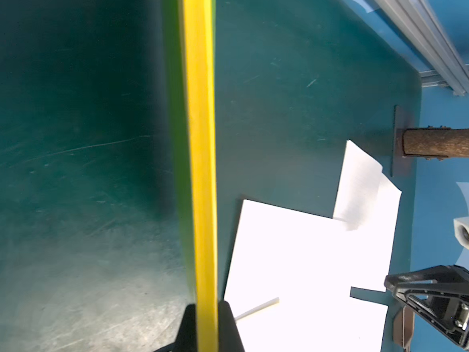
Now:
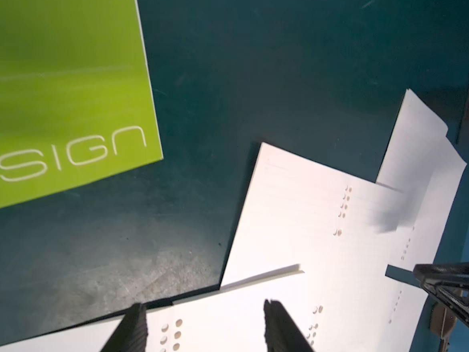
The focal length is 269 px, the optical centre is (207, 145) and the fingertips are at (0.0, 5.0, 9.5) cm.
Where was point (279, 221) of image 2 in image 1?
[262, 261]
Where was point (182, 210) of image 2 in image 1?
[186, 263]
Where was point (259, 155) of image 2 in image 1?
[242, 209]
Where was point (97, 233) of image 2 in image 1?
[122, 292]
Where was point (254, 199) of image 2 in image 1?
[241, 245]
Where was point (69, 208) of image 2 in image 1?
[102, 273]
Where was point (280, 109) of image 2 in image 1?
[255, 170]
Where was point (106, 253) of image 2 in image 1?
[130, 308]
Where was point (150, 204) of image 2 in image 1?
[162, 261]
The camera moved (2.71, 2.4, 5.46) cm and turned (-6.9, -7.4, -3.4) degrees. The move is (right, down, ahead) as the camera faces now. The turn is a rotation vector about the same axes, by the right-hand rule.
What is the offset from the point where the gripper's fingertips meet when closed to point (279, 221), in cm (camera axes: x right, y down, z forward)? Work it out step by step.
Match in image 1: (262, 261)
Lens distortion: small, but non-square pixels can throw off triangulation
Depth by eye ~ 25.2 cm
Right of the camera ~ 6.8 cm
Down from the camera ~ 6.7 cm
From the fingertips = (right, down, depth) - fingertips = (6.8, 6.7, 25.2) - (0.0, 5.0, 9.5) = (6.8, 1.7, 15.7) cm
Would the fingertips close on that exact spot? no
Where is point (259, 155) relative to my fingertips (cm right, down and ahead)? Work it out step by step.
Match in image 1: (242, 209)
Lens distortion: small, but non-square pixels can throw off triangulation
Depth by eye ~ 22.6 cm
Right of the camera = (x - centre x) * depth / focal length = (259 - 207) * 22.6 / 269 = 4.4 cm
Down from the camera = (y - centre y) * depth / focal length = (155 - 145) * 22.6 / 269 = 0.8 cm
From the fingertips = (right, down, depth) - fingertips = (4.4, 0.8, 22.6) - (0.0, 5.0, 9.5) = (4.4, -4.2, 13.1) cm
Would the fingertips close on that exact spot? no
